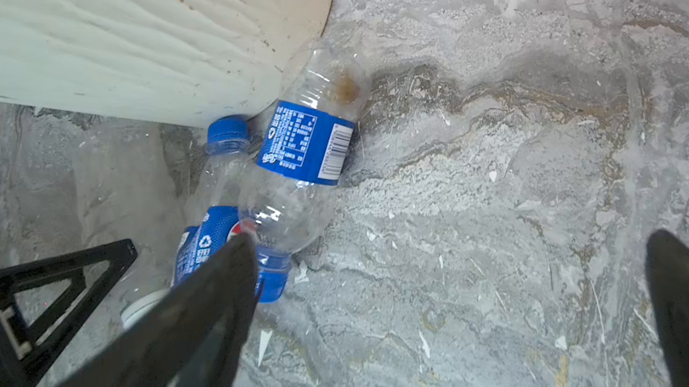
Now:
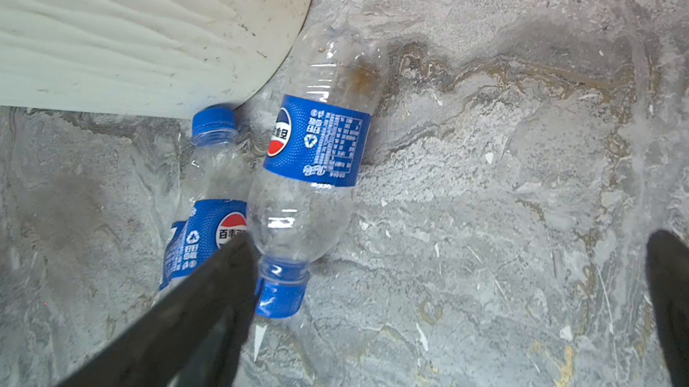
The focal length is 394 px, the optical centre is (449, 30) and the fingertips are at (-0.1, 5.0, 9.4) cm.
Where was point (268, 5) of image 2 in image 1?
[288, 23]
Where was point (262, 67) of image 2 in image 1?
[278, 81]
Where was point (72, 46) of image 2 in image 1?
[114, 54]
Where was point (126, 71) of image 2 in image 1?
[157, 80]
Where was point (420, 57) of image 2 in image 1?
[430, 79]
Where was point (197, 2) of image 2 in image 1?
[227, 19]
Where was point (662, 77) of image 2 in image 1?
[653, 108]
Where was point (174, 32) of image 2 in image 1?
[204, 45]
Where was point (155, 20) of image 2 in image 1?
[189, 34]
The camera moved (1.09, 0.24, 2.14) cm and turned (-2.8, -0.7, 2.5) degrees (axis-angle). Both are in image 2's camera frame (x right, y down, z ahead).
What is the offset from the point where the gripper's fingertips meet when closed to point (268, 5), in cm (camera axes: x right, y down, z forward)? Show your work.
Match in image 1: (288, 23)
Lens distortion: small
Corrected for the turn = (288, 23) rotated by (2.8, 0.7, -2.5) degrees = (293, 11)
Shift in x = 293 - 268 = 25 px
Pixels from centre = 293 - 449 = -156 px
Depth = (focal length * move right - pixels from centre * move ahead) / shift = (394 * 1.09 - (-156) * 2.14) / 25 = (429.46 - (-333.84)) / 25 = 763.3 / 25 = 30.5 cm
Right of the camera = (x - centre x) * depth / focal length = (268 - 449) * 30.5 / 394 = -14.0 cm
Down from the camera = (y - centre y) * depth / focal length = (5 - 30) * 30.5 / 394 = -1.9 cm
Offset = (right, down, depth) - fingertips = (-14.0, -1.9, 30.5) - (-0.1, 5.0, 9.4) = (-13.9, -6.9, 21.1) cm
Between the fingers? no
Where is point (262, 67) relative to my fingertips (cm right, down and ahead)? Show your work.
Match in image 1: (278, 81)
Lens distortion: small
Corrected for the turn = (278, 81) rotated by (2.8, 0.7, -2.5) degrees = (287, 69)
Shift in x = 287 - 262 = 25 px
Pixels from centre = 287 - 449 = -162 px
Depth = (focal length * move right - pixels from centre * move ahead) / shift = (394 * 1.09 - (-162) * 2.14) / 25 = (429.46 - (-346.68)) / 25 = 776.14 / 25 = 31.0 cm
Right of the camera ~ -14.7 cm
Down from the camera ~ 2.7 cm
Offset = (right, down, depth) - fingertips = (-14.7, 2.7, 31.0) - (-0.1, 5.0, 9.4) = (-14.6, -2.3, 21.6) cm
Between the fingers? no
